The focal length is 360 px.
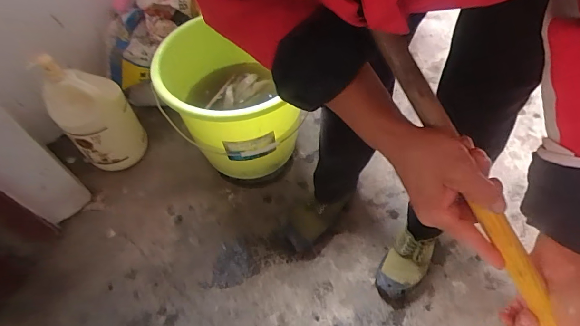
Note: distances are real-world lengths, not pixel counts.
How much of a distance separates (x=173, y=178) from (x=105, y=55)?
15.12 inches

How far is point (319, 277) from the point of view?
0.823 m

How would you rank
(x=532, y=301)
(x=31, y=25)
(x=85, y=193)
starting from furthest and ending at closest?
1. (x=85, y=193)
2. (x=31, y=25)
3. (x=532, y=301)

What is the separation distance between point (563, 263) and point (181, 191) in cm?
87.2

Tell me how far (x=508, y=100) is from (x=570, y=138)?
0.250 metres

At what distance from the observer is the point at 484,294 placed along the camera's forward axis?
79.4 centimetres

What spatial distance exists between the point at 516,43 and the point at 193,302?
79.7 cm

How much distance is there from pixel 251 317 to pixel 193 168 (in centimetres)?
46.7

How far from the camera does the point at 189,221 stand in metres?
0.927

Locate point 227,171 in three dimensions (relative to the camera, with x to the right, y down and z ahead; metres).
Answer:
(-0.163, 0.023, 0.923)

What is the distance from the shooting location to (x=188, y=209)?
948 millimetres

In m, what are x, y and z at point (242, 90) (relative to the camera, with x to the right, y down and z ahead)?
(-0.128, -0.196, 0.956)

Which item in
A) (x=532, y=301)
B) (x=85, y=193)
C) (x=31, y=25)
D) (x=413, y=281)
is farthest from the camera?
(x=85, y=193)

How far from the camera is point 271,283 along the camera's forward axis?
0.828 m

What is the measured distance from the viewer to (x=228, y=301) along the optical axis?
81.6cm

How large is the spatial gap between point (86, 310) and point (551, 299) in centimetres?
93.0

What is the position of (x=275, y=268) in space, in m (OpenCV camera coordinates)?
(-0.036, 0.252, 0.848)

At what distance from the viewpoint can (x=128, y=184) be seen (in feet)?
3.356

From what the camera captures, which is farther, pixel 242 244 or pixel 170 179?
pixel 170 179

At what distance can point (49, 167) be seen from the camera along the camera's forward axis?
883 mm

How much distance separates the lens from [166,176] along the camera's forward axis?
1029 mm

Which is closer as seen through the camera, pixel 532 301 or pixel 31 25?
pixel 532 301

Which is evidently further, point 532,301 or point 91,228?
point 91,228
